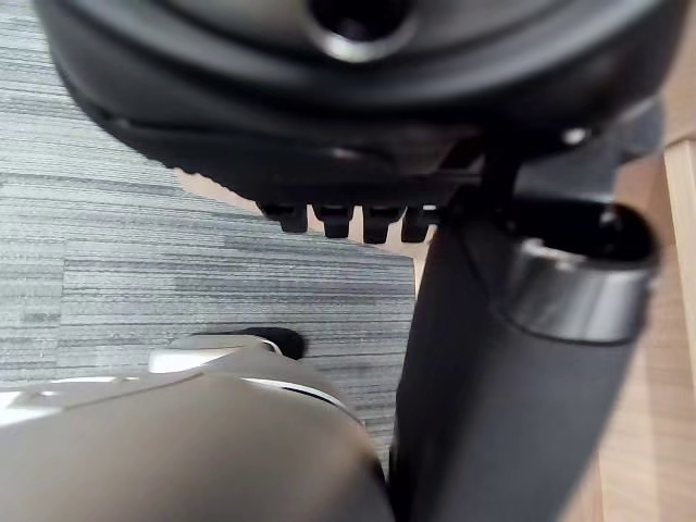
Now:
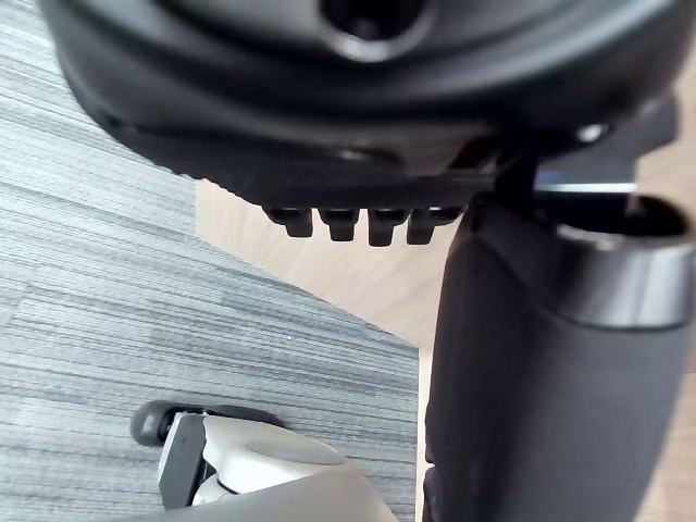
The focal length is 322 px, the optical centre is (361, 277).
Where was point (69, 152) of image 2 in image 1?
[51, 130]
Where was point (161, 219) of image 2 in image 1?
[151, 177]
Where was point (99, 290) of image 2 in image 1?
[121, 253]
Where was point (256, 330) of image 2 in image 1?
[260, 264]
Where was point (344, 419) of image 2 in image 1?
[351, 326]
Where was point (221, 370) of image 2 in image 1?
[239, 302]
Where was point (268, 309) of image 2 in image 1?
[267, 244]
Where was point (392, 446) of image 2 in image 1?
[395, 342]
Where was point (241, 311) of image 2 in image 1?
[244, 250]
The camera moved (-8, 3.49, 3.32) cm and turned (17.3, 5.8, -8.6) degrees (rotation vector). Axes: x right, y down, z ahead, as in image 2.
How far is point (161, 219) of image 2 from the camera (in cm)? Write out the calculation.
Same point in image 1: (151, 177)
Lens distortion: small
Corrected for the turn = (151, 177) rotated by (-17.3, -5.8, 8.6) degrees = (127, 241)
Parallax in x = 127 - 161 = -34 px
Pixels from centre = 127 - 361 = -234 px
Depth = (focal length × move right - pixels from centre × move ahead) / parallax = (322 × (-8) - (-234) × 3.32) / (-34) = (-2576 - (-776.88)) / (-34) = -1799.12 / (-34) = 52.9 cm
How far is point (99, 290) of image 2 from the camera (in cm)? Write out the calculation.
Same point in image 1: (121, 253)
Lens distortion: small
Corrected for the turn = (121, 253) rotated by (-17.3, -5.8, 8.6) degrees = (64, 311)
Parallax in x = 64 - 99 = -35 px
Pixels from centre = 64 - 361 = -297 px
Depth = (focal length × move right - pixels from centre × move ahead) / parallax = (322 × (-8) - (-297) × 3.32) / (-35) = (-2576 - (-986.04)) / (-35) = -1589.96 / (-35) = 45.4 cm
